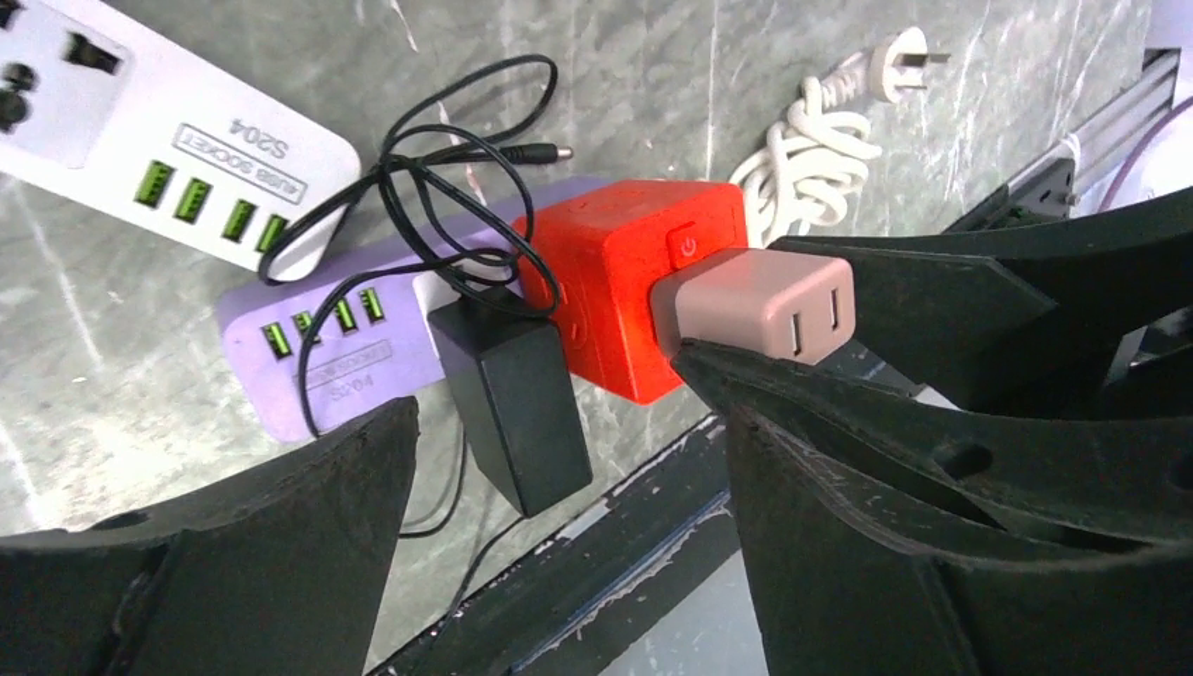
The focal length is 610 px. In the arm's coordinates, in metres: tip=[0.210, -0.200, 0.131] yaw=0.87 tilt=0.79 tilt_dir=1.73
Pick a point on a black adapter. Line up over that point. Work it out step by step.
Black adapter: pixel (498, 348)
Going straight down, the gripper lands at: (494, 359)
Error right in the picture ~ 0.002 m
Error up in the picture ~ 0.003 m
Picture right, in the arm's axes = (cos(yaw), sin(yaw)) = (cos(0.87), sin(0.87)) = (0.645, 0.764)
Picture up, in the arm's axes = (-sin(yaw), cos(yaw)) = (-0.764, 0.645)
Move = error right * picture right + error up * picture up = 0.002 * (0.645, 0.764) + 0.003 * (-0.764, 0.645) = (-0.001, 0.003) m
Target = tip + move = (0.210, -0.200) + (-0.001, 0.003) = (0.209, -0.197) m
Length of the move = sqrt((-0.001)**2 + 0.003**2) = 0.003 m
Lined up to begin with (within 0.02 m)? 0.003 < 0.02, so yes
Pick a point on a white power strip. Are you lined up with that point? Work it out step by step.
White power strip: pixel (138, 133)
Going straight down, the gripper lands at: (494, 359)
Error right in the picture ~ -0.080 m
Error up in the picture ~ 0.065 m
Picture right, in the arm's axes = (cos(yaw), sin(yaw)) = (cos(0.87), sin(0.87)) = (0.645, 0.764)
Picture up, in the arm's axes = (-sin(yaw), cos(yaw)) = (-0.764, 0.645)
Move = error right * picture right + error up * picture up = -0.080 * (0.645, 0.764) + 0.065 * (-0.764, 0.645) = (-0.101, -0.019) m
Target = tip + move = (0.210, -0.200) + (-0.101, -0.019) = (0.109, -0.219) m
Length of the move = sqrt((-0.101)**2 + (-0.019)**2) = 0.103 m
Lined up (within 0.02 m)? 0.103 >= 0.02, so no
